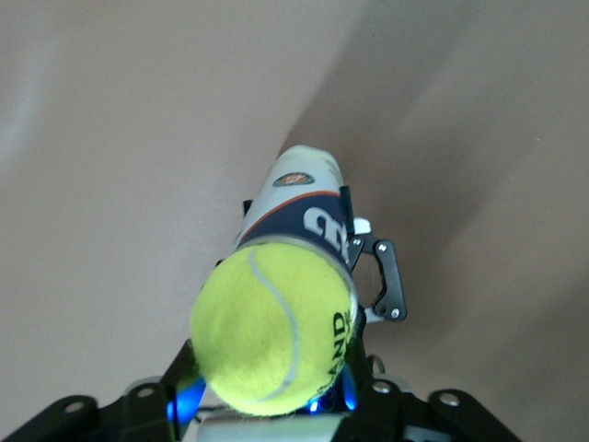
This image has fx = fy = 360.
**Question:** I'm about to grab the yellow tennis ball. How wide is it in centimeters?
**Answer:** 6.6 centimeters

**Question:** what depth is the yellow tennis ball at
[centimeters]
**Answer:** 13.3 centimeters

